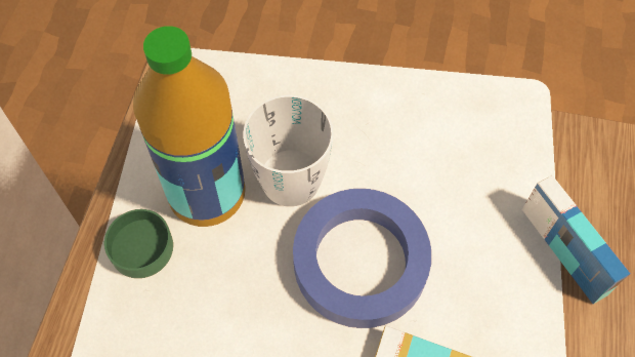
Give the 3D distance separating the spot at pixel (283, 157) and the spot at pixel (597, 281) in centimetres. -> 28 cm.
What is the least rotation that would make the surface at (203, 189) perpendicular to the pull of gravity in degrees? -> 90 deg.
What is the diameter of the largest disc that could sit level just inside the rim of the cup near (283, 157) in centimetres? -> 7 cm.
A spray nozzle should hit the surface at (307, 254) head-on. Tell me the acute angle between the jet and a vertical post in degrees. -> 0 deg.
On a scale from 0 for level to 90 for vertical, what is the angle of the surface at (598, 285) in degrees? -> 90 deg.
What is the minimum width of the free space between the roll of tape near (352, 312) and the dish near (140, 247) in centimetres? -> 10 cm.
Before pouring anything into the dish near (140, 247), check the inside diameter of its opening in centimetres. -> 5 cm.
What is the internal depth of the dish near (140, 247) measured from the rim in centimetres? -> 2 cm.
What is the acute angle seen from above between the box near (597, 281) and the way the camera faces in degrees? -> 29 deg.
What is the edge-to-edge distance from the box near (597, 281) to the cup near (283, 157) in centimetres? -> 17 cm.
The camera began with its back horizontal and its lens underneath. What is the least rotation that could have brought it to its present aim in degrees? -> 27 deg.
